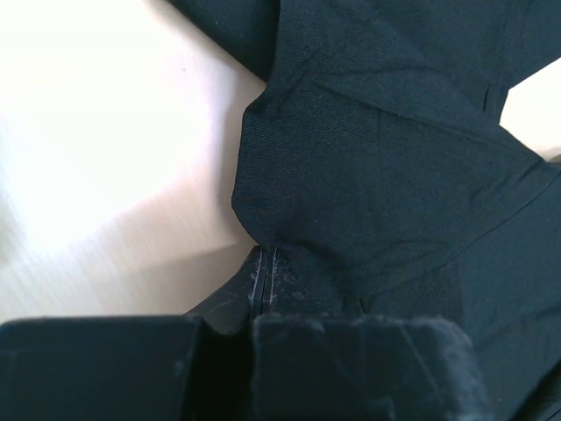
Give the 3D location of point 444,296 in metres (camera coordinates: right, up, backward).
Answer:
(0.085, -0.043, -0.179)

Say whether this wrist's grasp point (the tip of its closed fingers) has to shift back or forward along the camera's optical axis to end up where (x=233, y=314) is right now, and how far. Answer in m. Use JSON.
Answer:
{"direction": "back", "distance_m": 0.073}

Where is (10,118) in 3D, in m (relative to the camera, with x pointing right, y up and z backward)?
(-0.092, 0.032, -0.114)

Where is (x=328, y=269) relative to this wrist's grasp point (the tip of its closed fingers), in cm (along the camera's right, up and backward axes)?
(2.7, -0.9, -0.8)

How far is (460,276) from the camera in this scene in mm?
180

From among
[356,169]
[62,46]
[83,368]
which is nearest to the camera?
[83,368]

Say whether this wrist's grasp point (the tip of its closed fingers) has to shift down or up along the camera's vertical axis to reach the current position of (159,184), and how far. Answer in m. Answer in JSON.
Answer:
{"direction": "up", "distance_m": 0.028}

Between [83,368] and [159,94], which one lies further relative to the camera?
[159,94]

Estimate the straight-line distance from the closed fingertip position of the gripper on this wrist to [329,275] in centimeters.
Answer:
3.1

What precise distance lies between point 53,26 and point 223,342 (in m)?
0.126

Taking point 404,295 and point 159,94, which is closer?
point 159,94

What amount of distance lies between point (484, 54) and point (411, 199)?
0.079 meters

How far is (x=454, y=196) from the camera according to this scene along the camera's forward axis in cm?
17.0

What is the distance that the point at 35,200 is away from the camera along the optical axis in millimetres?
121

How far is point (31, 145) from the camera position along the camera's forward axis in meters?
0.117

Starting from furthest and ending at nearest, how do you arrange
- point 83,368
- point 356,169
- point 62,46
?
point 356,169
point 62,46
point 83,368

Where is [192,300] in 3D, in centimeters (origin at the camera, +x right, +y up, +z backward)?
(-3.8, -3.6, -14.5)

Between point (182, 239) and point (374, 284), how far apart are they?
0.298 ft

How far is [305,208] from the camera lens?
147mm

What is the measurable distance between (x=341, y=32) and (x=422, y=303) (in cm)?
13.3

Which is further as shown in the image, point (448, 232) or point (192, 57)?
point (448, 232)

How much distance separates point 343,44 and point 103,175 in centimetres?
10.6

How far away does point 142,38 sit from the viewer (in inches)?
4.80

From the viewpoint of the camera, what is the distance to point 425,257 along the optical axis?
170 mm

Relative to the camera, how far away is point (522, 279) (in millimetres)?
196

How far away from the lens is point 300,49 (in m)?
0.132

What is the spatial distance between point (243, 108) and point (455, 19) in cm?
10.6
